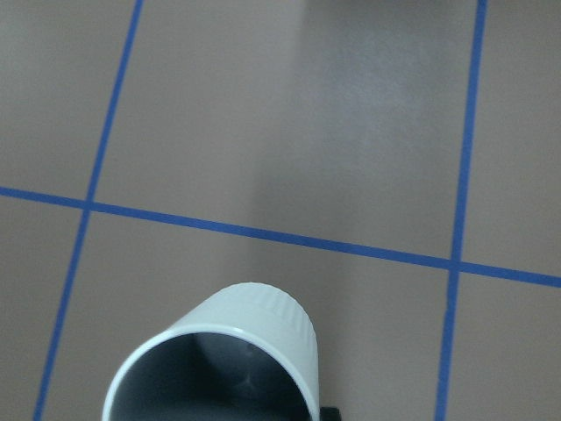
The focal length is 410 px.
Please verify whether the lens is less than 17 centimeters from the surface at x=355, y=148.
no
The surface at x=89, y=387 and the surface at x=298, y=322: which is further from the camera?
the surface at x=89, y=387
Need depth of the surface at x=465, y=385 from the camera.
approximately 37.3 centimeters
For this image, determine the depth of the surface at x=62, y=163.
approximately 46.8 centimeters
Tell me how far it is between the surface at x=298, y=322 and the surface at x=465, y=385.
approximately 26.7 centimeters
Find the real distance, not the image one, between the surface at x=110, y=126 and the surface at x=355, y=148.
approximately 28.0 centimeters
